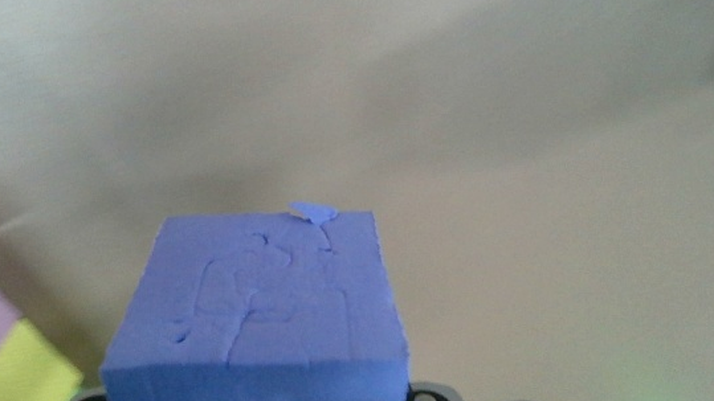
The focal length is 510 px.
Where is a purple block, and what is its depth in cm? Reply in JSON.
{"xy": [260, 342], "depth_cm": 10.3}
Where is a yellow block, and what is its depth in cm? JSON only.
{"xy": [28, 379], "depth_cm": 30.2}
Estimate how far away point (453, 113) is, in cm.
25.8
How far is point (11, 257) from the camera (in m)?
0.297
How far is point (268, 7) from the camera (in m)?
0.234
